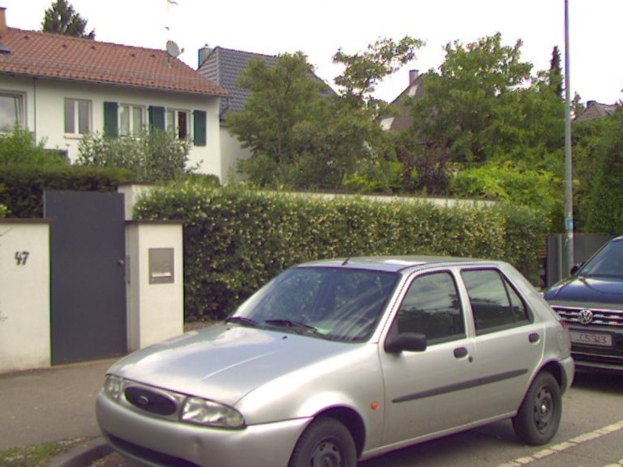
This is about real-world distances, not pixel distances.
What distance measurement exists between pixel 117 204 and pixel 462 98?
3446 centimetres

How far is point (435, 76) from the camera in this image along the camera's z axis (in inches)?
1790

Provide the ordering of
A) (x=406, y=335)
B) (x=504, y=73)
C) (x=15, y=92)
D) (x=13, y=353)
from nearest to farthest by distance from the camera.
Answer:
1. (x=406, y=335)
2. (x=13, y=353)
3. (x=15, y=92)
4. (x=504, y=73)

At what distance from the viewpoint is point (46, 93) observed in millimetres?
23684

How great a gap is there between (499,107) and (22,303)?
3628 centimetres

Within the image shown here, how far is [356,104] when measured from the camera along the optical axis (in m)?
14.5

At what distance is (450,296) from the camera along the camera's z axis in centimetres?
582

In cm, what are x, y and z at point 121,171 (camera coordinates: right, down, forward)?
(-249, -79, 1022)

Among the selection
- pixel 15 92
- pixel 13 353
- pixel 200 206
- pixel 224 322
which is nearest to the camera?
pixel 224 322

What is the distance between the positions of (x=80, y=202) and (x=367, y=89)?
832 cm

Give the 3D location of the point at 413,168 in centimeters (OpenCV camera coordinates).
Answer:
(225, -141, 1844)

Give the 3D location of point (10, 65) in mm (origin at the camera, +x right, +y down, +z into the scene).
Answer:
(-8811, -4749, 22631)

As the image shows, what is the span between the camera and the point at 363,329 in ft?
16.4

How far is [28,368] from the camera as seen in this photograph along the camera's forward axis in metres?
7.61

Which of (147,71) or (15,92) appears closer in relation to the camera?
(15,92)

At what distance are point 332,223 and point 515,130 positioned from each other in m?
32.1

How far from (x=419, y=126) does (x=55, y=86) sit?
81.9 feet

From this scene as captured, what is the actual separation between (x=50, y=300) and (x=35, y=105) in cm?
1714

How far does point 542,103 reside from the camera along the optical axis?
1652 inches

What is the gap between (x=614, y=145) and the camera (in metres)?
19.4

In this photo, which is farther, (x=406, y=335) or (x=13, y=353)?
(x=13, y=353)

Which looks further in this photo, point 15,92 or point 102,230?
point 15,92

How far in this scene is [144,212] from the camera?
381 inches
